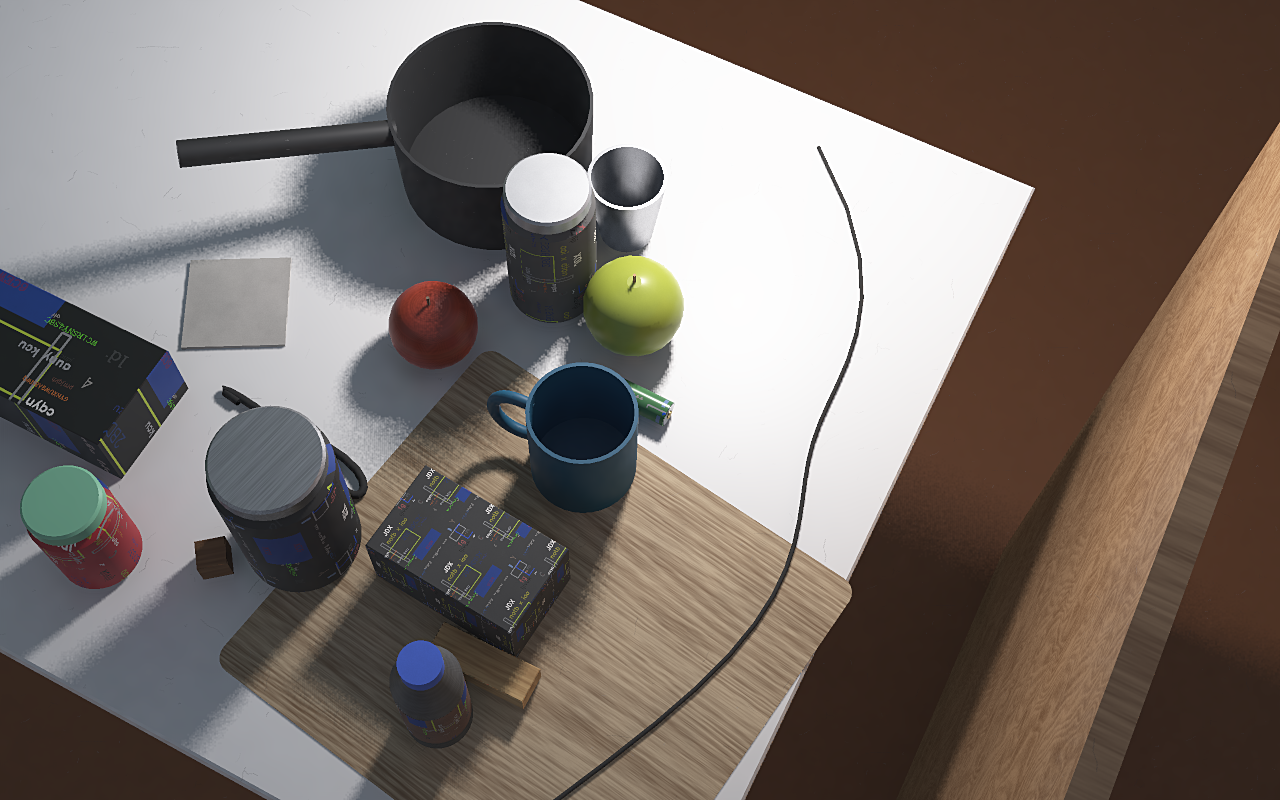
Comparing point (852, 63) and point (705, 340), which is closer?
point (705, 340)

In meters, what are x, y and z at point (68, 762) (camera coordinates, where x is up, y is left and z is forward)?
(-0.433, 0.682, 1.792)

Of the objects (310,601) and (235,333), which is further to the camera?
(235,333)

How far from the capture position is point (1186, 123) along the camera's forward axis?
7.401 feet

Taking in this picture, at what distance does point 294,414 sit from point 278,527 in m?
0.079

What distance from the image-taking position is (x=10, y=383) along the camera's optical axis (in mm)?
1140

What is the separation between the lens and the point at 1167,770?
1.813 metres

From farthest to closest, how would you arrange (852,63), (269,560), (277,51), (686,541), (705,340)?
(852,63)
(277,51)
(705,340)
(686,541)
(269,560)

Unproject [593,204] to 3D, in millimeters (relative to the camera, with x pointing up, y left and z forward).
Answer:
(149, 36, 1147)

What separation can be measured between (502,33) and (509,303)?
23.3 centimetres

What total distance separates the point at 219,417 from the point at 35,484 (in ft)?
0.566

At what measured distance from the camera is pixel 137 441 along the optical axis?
3.846 feet

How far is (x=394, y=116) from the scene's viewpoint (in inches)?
49.20

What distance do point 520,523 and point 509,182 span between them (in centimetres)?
25.7

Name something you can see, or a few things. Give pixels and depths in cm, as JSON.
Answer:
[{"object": "jar", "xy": [81, 527], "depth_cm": 104.9}]

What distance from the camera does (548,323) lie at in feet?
4.091

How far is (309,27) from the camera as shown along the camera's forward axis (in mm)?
1384

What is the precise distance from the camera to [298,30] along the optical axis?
138.3cm
